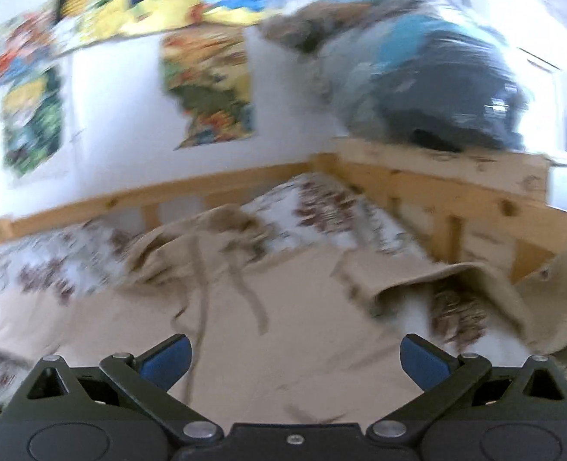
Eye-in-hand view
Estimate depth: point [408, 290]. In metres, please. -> 0.361 metres.
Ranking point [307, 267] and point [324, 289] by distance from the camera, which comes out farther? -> Point [307, 267].
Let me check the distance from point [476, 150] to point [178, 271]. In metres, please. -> 0.558 metres.
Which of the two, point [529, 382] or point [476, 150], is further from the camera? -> Point [476, 150].
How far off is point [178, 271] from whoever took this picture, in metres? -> 0.589 metres.
